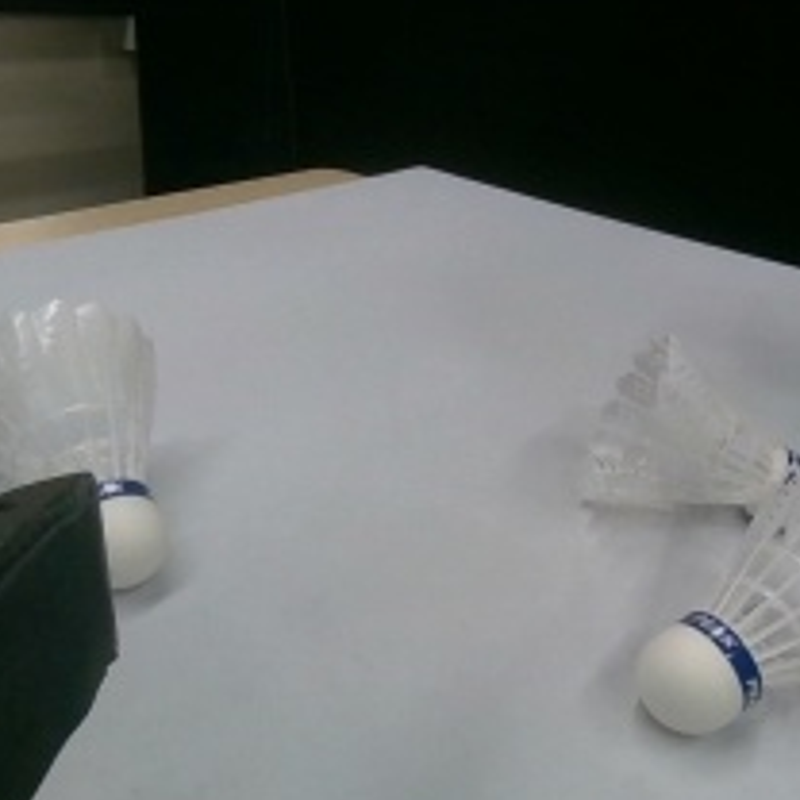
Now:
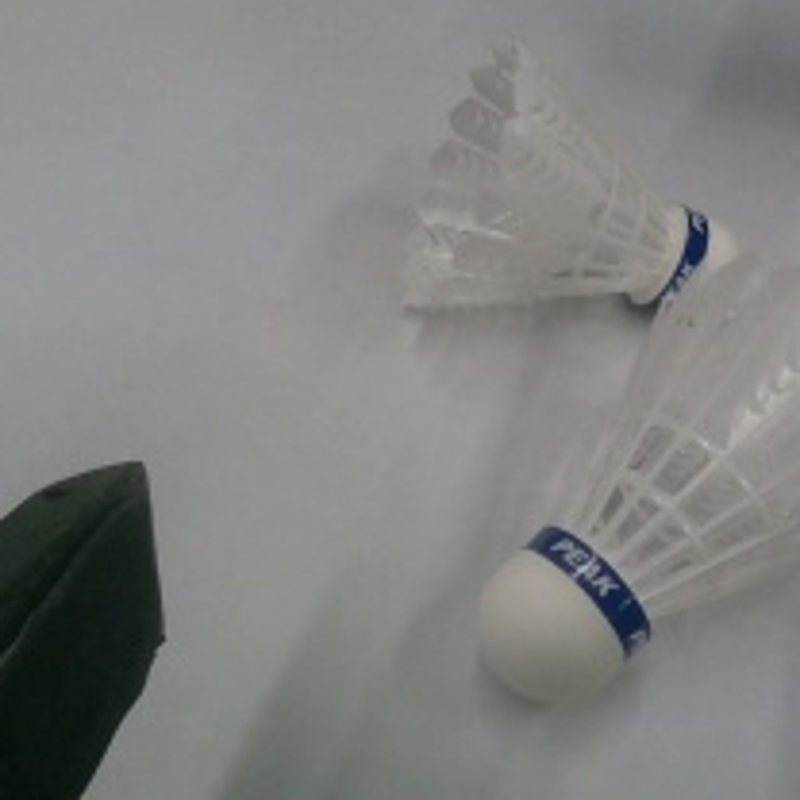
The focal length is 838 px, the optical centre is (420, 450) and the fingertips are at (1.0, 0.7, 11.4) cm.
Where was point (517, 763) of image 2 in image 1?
[664, 778]
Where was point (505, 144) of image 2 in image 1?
[658, 390]
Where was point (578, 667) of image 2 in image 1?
[710, 699]
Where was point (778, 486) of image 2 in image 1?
out of view
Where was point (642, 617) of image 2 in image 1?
[756, 671]
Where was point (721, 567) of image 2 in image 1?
out of view
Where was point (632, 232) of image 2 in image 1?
[747, 459]
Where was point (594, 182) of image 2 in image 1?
[719, 422]
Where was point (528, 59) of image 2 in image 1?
[676, 341]
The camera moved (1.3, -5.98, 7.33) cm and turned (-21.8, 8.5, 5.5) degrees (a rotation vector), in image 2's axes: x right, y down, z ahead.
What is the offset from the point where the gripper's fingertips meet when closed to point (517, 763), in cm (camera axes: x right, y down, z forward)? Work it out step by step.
Match in image 1: (664, 778)
Lens distortion: small
Corrected for the turn = (664, 778) rotated by (21.8, -8.5, -5.5) degrees = (534, 423)
Disparity in y = 423 - 763 = -340 px
Pixels from centre = 423 - 450 = -27 px
Depth = (focal length * move down - pixels from centre * move ahead) / disparity = (838 * (-5.98) - (-27) * 7.33) / (-340) = (-5011.24 - (-197.91)) / (-340) = -4813.33 / (-340) = 14.2 cm
Right of the camera = (x - centre x) * depth / focal length = (517 - 420) * 14.2 / 838 = 1.6 cm
Down from the camera = (y - centre y) * depth / focal length = (763 - 450) * 14.2 / 838 = 5.3 cm
From the fingertips = (right, down, depth) - fingertips = (1.6, 5.3, 14.2) - (1.0, 0.7, 11.4) = (0.6, 4.6, 2.8) cm
Would the fingertips close on that exact spot? no
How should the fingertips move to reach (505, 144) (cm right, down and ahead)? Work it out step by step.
Match in image 1: (658, 390)
Lens distortion: small
Corrected for the turn = (658, 390) rotated by (21.8, -8.5, -5.5) degrees = (522, 31)
Disparity in y = 31 - 144 = -113 px
Pixels from centre = 31 - 450 = -419 px
Depth = (focal length * move down - pixels from centre * move ahead) / disparity = (838 * (-5.98) - (-419) * 7.33) / (-113) = (-5011.24 - (-3071.27)) / (-113) = -1939.97 / (-113) = 17.2 cm
Right of the camera = (x - centre x) * depth / focal length = (505 - 420) * 17.2 / 838 = 1.7 cm
Down from the camera = (y - centre y) * depth / focal length = (144 - 450) * 17.2 / 838 = -6.3 cm
From the fingertips = (right, down, depth) - fingertips = (1.7, -6.3, 17.2) - (1.0, 0.7, 11.4) = (0.7, -7.0, 5.8) cm
Would the fingertips close on that exact spot? no
